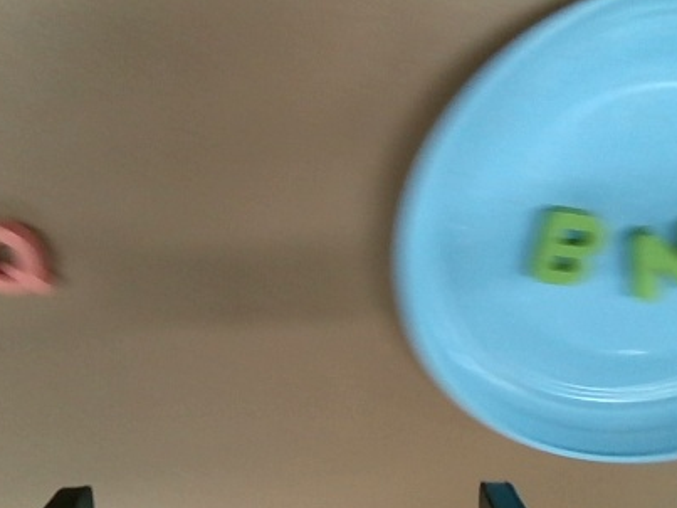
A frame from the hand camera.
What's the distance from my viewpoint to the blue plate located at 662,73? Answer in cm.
23.5 centimeters

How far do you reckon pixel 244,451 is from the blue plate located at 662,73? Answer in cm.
24.9 centimeters

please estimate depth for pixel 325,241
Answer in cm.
27.4 centimeters

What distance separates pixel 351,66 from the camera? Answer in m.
0.243 meters

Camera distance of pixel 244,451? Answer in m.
0.324 meters

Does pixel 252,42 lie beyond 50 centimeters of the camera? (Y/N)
N

